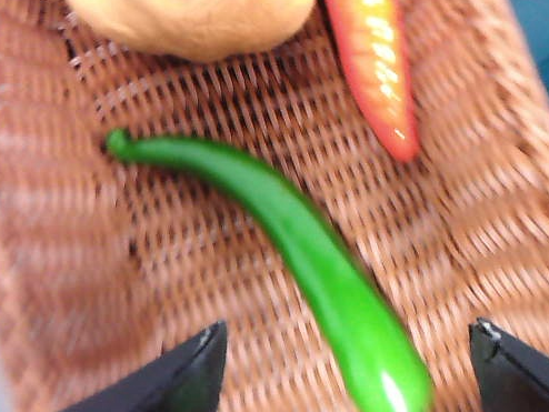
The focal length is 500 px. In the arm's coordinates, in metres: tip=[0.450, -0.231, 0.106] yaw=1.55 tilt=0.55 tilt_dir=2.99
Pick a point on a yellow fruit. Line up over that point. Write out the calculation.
Yellow fruit: pixel (191, 6)
Where the gripper would land: (340, 335)
Error right in the picture ≈ -0.052 m
Error up in the picture ≈ 0.115 m
Picture right, in the arm's axes = (cos(yaw), sin(yaw)) = (cos(1.55), sin(1.55)) = (0.021, 1.000)
Picture up, in the arm's axes = (-sin(yaw), cos(yaw)) = (-1.000, 0.021)
Move = error right × picture right + error up × picture up = -0.052 × (0.021, 1.000) + 0.115 × (-1.000, 0.021) = (-0.116, -0.050) m
Target = tip + move = (0.450, -0.231) + (-0.116, -0.050) = (0.334, -0.281) m
Length of the move = √((-0.116)² + (-0.050)²) = 0.126 m
Lined up to begin with (within 0.02 m)? 0.126 ≥ 0.02, so no
